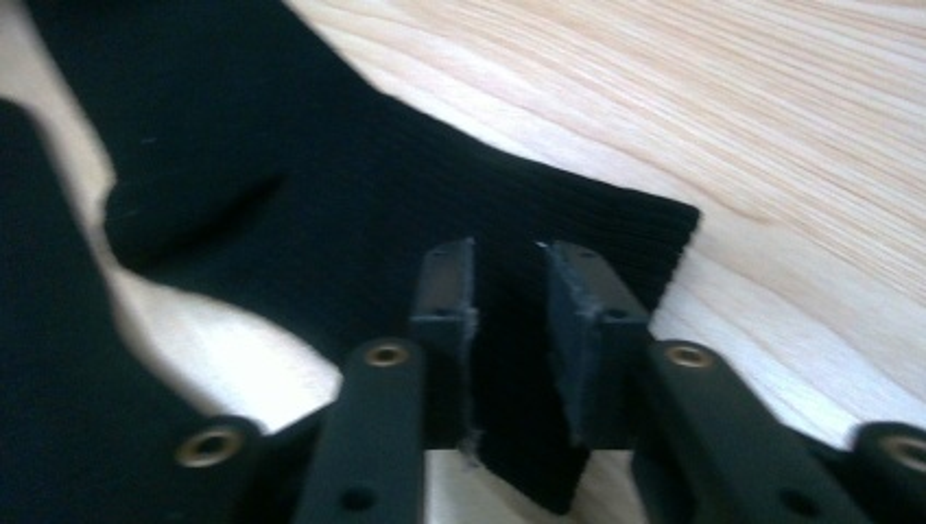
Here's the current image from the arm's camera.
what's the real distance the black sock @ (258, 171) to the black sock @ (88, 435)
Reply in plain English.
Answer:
Straight line: 80 millimeters.
